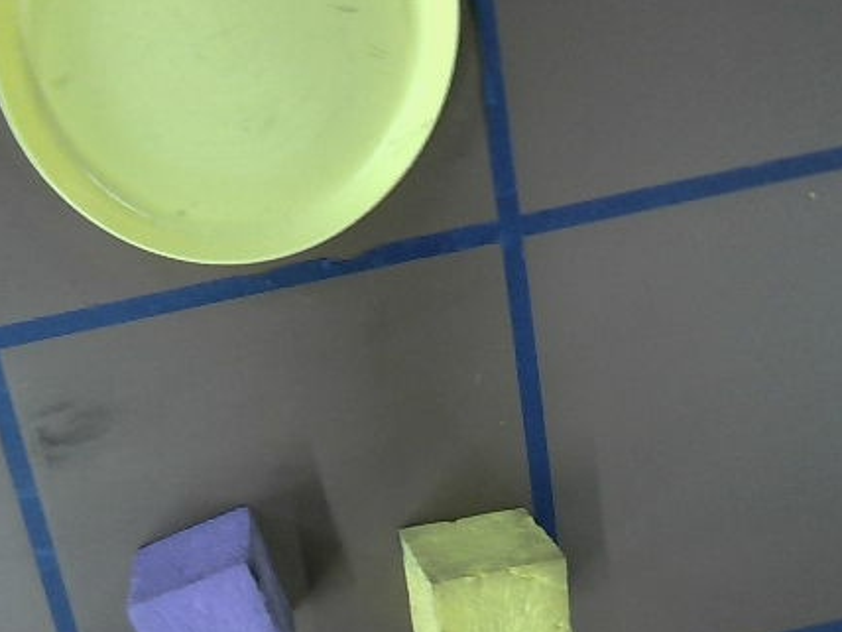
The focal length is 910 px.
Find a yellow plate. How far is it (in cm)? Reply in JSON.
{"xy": [221, 87], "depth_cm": 38.7}
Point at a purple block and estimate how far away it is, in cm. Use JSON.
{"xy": [217, 615], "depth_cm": 39.5}
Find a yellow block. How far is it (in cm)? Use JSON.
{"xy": [490, 605], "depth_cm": 39.1}
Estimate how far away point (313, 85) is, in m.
0.388
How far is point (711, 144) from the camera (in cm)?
40.9
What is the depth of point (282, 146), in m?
0.394
